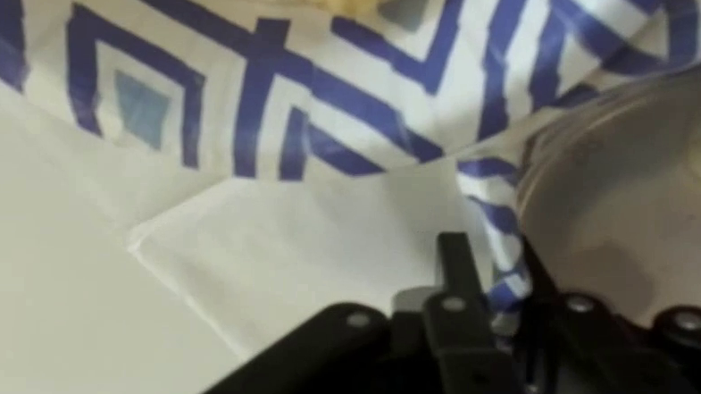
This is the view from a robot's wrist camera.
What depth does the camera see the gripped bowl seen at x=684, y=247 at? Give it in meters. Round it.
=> Roughly 0.17 meters from the viewpoint.
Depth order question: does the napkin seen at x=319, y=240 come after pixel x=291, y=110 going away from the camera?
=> yes
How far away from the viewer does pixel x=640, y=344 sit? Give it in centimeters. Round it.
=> The depth is 11 centimeters.
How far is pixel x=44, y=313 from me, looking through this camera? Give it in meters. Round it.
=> Estimated at 0.20 meters.
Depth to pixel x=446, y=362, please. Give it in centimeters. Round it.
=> Maybe 10 centimeters.
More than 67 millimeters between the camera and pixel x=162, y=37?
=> yes
